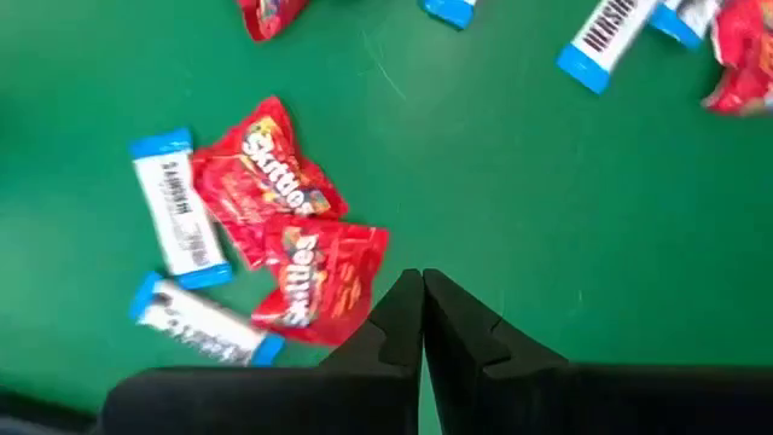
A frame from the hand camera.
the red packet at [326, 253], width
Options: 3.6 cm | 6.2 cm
6.2 cm
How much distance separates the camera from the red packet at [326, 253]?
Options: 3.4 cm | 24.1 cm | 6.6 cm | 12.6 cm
24.1 cm
